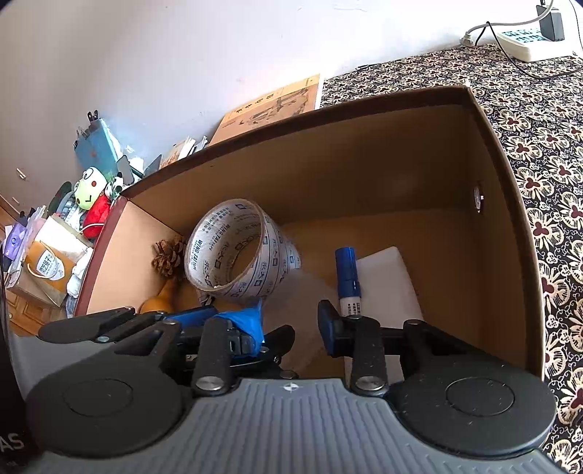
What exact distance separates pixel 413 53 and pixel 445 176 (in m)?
0.414

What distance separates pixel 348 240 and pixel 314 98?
314 millimetres

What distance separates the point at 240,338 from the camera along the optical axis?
3.66 inches

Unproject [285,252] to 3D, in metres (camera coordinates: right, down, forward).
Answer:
(-0.006, 0.011, 0.216)

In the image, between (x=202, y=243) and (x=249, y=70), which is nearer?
(x=202, y=243)

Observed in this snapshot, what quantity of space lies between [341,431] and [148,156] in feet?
2.869

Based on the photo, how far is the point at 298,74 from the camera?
497 mm

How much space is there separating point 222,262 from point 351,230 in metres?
0.121

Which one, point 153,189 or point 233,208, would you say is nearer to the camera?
point 233,208

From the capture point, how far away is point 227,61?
0.485m

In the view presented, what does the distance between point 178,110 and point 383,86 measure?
19.79 inches

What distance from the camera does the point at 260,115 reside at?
489 mm

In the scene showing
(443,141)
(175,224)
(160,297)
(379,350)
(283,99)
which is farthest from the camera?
(283,99)

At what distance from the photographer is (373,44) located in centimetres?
40.9

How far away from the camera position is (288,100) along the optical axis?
470 mm

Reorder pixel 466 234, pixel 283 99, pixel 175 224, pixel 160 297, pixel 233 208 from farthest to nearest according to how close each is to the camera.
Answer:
1. pixel 283 99
2. pixel 175 224
3. pixel 160 297
4. pixel 233 208
5. pixel 466 234

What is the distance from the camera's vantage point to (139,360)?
0.059m

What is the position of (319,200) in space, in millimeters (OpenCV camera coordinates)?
(22, -32, 222)

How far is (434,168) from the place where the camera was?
0.165 meters

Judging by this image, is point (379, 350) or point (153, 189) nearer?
point (379, 350)

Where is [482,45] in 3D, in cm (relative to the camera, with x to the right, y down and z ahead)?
(36.4, -37.2, 32.2)

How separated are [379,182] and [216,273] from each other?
0.523 feet

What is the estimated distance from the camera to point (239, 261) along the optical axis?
26.1cm
